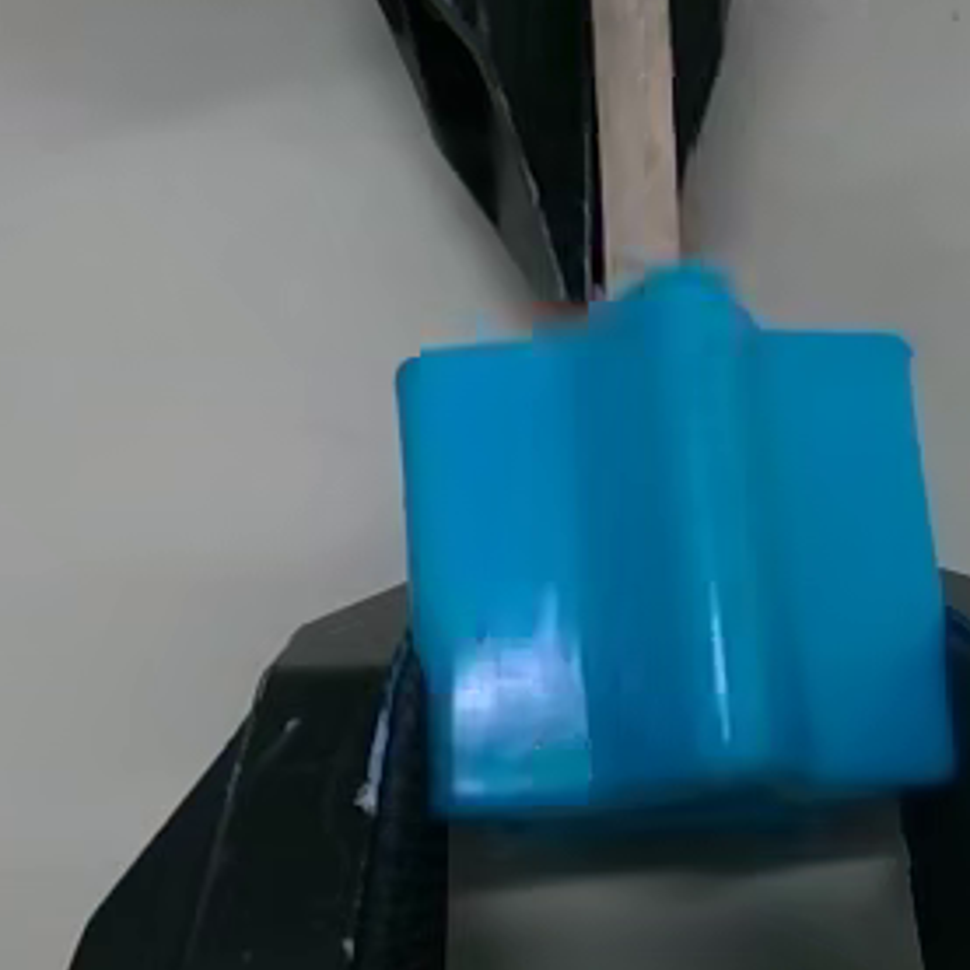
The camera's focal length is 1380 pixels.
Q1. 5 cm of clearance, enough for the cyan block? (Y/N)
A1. Y

